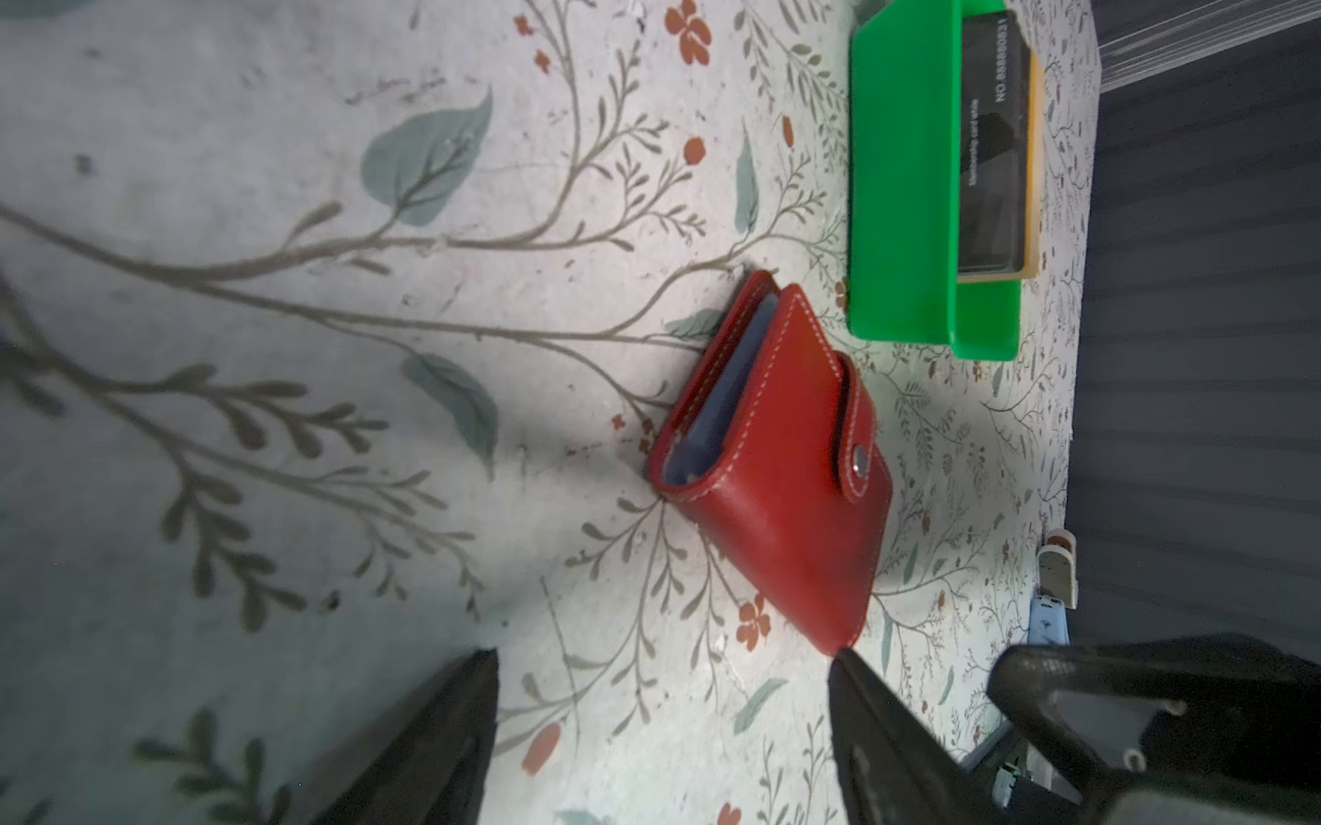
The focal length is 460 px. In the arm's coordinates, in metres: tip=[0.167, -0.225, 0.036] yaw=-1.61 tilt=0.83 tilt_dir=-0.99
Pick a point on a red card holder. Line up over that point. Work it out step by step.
Red card holder: pixel (791, 500)
Going straight down, the gripper lands at: (586, 634)
Offset right in the picture: about 0.049 m
Offset up in the picture: about 0.028 m
Picture right, in the arm's axes = (cos(yaw), sin(yaw)) = (cos(-1.61), sin(-1.61)) = (-0.039, -0.999)
Picture up, in the arm's axes = (-sin(yaw), cos(yaw)) = (0.999, -0.039)
Move = offset right * picture right + offset up * picture up = 0.049 * (-0.039, -0.999) + 0.028 * (0.999, -0.039) = (0.026, -0.050) m
Goal = tip + move = (0.167, -0.225) + (0.026, -0.050) = (0.193, -0.275) m
Distance to move = sqrt(0.026^2 + (-0.050)^2) = 0.056 m
Lined up to begin with (within 0.02 m)? 0.056 >= 0.02, so no
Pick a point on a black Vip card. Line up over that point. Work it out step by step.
Black Vip card: pixel (997, 58)
Going straight down, the gripper lands at: (586, 634)
Offset right in the picture: about 0.145 m
Offset up in the picture: about 0.170 m
Picture right, in the arm's axes = (cos(yaw), sin(yaw)) = (cos(-1.61), sin(-1.61)) = (-0.039, -0.999)
Picture up, in the arm's axes = (-sin(yaw), cos(yaw)) = (0.999, -0.039)
Move = offset right * picture right + offset up * picture up = 0.145 * (-0.039, -0.999) + 0.170 * (0.999, -0.039) = (0.164, -0.151) m
Goal = tip + move = (0.167, -0.225) + (0.164, -0.151) = (0.331, -0.376) m
Distance to move = sqrt(0.164^2 + (-0.151)^2) = 0.223 m
Lined up to begin with (within 0.02 m)? 0.223 >= 0.02, so no
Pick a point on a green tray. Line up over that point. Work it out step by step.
Green tray: pixel (910, 304)
Going straight down, the gripper lands at: (586, 634)
Offset right in the picture: about 0.117 m
Offset up in the picture: about 0.086 m
Picture right, in the arm's axes = (cos(yaw), sin(yaw)) = (cos(-1.61), sin(-1.61)) = (-0.039, -0.999)
Picture up, in the arm's axes = (-sin(yaw), cos(yaw)) = (0.999, -0.039)
Move = offset right * picture right + offset up * picture up = 0.117 * (-0.039, -0.999) + 0.086 * (0.999, -0.039) = (0.081, -0.120) m
Goal = tip + move = (0.167, -0.225) + (0.081, -0.120) = (0.248, -0.345) m
Distance to move = sqrt(0.081^2 + (-0.120)^2) = 0.145 m
Lined up to begin with (within 0.02 m)? 0.145 >= 0.02, so no
